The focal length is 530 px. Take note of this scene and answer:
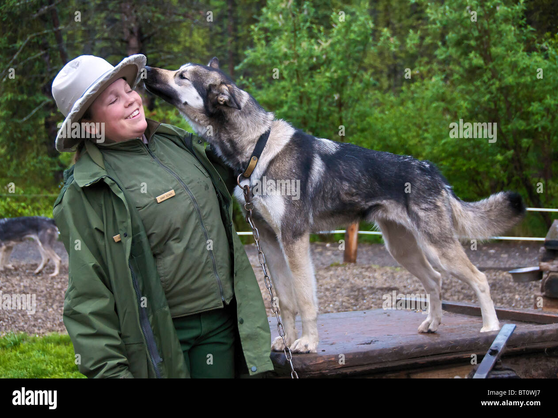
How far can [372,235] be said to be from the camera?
41.8 ft

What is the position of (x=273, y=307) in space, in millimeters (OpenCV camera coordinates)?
(-34, 562, 3023)

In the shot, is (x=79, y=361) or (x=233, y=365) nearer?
(x=79, y=361)

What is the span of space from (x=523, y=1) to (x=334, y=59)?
4.11 m

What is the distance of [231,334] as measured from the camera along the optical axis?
2856mm

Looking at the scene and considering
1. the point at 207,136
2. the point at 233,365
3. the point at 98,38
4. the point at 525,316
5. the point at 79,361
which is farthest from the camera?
the point at 98,38

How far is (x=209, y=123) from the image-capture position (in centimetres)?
344

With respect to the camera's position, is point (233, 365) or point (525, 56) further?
point (525, 56)

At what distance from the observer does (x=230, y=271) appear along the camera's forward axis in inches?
113

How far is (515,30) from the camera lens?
10.4m

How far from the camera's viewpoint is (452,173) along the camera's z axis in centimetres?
1143

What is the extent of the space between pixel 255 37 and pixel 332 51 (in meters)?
1.98

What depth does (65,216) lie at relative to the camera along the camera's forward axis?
2448mm

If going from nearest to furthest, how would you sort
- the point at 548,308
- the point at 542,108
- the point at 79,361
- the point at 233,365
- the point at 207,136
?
the point at 79,361 → the point at 233,365 → the point at 207,136 → the point at 548,308 → the point at 542,108

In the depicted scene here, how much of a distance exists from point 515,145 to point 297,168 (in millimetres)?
8654

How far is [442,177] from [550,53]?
7695 mm

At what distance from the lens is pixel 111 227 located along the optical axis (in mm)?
2484

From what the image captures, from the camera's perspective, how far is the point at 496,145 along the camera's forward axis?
35.5 feet

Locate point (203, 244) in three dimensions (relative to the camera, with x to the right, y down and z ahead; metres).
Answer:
(-0.39, 0.18, 2.70)

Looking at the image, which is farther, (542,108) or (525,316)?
(542,108)

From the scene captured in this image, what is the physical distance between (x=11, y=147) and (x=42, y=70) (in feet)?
8.05

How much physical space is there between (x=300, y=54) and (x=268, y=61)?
91cm

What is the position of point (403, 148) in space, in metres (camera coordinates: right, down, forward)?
(2.92, -1.42, 12.43)
